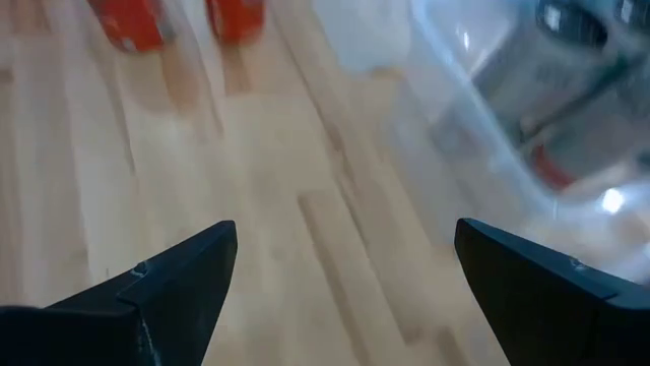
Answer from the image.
Q1. Estimate the camera's range to point (21, 192). No need to be exact.
A1. 28 cm

Q2. What is the distance between the camera and point (174, 25)? No need to be exact.
A2. 38 cm

Q3. Give me the depth of point (628, 246). No need to be exact.
A3. 35 cm

Q4. What's the difference between how far point (417, 65) is and how far point (379, 267) is from the camera? No need to be exact.
A4. 11 cm

Q5. how far away is point (527, 95) from the camera in this shot
No need to be exact.
A5. 27 cm

